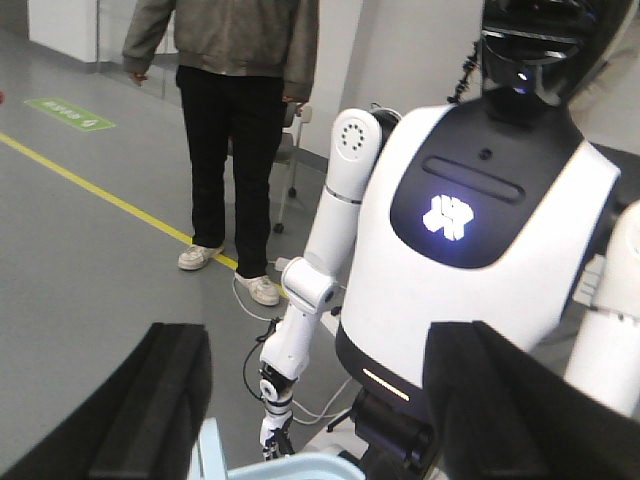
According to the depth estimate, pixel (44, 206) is two hundred seventy-three centimetres from the camera.
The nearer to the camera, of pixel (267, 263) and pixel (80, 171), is pixel (267, 263).
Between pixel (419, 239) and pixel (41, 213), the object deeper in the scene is pixel (41, 213).
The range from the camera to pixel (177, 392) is ten centimetres.
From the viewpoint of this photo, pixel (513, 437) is eight centimetres away.
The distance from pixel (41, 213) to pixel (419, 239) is two hundred fifty-seven centimetres.
